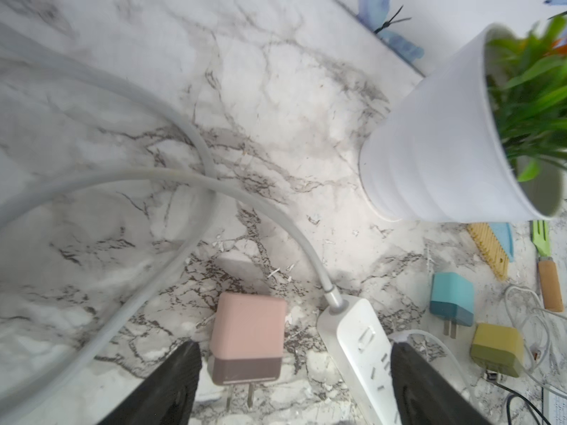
Query: How far in front of the tool tip does the white power strip sit along the tool axis, ignoring sideways offset? Report lengths in millimetres. Answer in JSON.
Result: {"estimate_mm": 56}
Query: What is the forward (approach-axis) distance from the jaw tips to the pink charger? Report lengths in millimetres. Answer in JSON.
Result: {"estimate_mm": 34}
Query: Relative to my fingertips, how far to the side is the pink charger? Report lengths in millimetres. Answer in JSON. Use signs: + is right.
Result: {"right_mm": -27}
